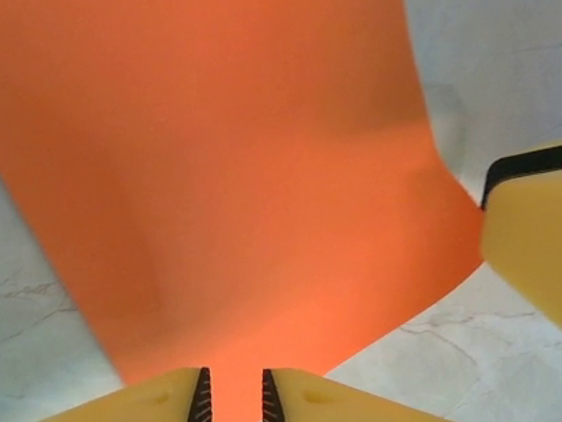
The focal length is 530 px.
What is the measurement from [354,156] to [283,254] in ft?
0.095

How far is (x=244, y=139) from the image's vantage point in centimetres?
11.0

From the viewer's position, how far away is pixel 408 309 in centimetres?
15.2

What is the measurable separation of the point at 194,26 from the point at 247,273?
0.176 ft

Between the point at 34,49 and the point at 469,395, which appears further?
the point at 469,395

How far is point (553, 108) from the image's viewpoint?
169 millimetres

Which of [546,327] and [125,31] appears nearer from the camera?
[125,31]

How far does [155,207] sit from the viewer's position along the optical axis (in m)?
0.103

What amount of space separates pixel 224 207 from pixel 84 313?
0.114 feet

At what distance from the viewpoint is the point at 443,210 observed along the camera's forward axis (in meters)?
0.150

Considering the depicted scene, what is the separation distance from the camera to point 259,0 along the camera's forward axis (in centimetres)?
10.6

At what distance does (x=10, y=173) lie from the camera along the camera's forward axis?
0.285 ft

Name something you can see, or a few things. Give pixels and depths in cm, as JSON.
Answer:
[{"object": "paper", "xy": [199, 111], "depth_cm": 10.4}]

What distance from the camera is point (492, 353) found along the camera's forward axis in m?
0.181

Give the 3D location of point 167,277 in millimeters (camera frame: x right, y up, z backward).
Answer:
(-23, -14, -108)

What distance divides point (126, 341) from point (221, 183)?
3.8 cm

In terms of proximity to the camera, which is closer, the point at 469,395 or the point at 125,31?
the point at 125,31

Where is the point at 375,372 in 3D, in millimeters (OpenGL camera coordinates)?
(26, -45, -151)
